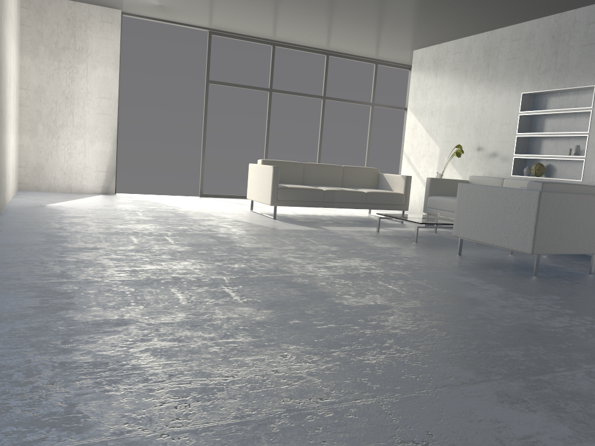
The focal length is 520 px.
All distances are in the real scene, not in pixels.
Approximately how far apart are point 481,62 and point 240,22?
3.28 metres

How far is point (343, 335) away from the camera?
2032mm

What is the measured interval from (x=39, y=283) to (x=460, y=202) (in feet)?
10.1

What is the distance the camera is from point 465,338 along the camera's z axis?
2.11 meters

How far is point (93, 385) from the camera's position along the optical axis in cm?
144

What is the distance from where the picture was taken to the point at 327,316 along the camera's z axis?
226 cm

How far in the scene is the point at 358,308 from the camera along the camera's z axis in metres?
2.43

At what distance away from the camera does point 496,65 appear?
646 cm

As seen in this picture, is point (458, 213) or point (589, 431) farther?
point (458, 213)

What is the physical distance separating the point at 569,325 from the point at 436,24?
5.05m

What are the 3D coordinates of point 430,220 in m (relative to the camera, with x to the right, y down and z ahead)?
(1.30, -0.02, 5.01)

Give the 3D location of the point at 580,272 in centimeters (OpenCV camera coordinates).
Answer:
(214, 37, 390)

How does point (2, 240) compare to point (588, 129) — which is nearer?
point (2, 240)

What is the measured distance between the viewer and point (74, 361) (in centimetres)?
159

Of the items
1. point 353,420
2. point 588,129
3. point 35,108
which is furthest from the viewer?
point 35,108

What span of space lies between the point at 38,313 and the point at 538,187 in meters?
3.18

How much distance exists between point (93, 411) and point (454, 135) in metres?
6.63

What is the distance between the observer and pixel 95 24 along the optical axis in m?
6.84

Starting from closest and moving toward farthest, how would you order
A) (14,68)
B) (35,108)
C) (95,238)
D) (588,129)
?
(95,238), (588,129), (14,68), (35,108)

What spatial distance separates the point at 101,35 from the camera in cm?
689

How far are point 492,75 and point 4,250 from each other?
5.81 metres

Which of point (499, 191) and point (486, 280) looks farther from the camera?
point (499, 191)

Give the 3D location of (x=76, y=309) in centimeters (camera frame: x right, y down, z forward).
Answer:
(-90, 35, 209)
